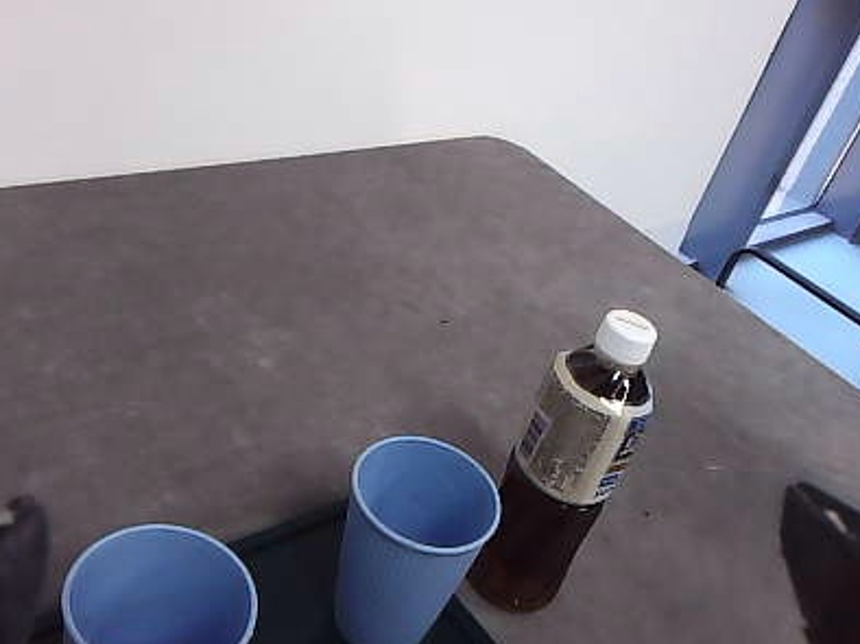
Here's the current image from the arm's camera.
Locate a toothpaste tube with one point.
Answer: Not in view
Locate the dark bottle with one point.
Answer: (575, 459)
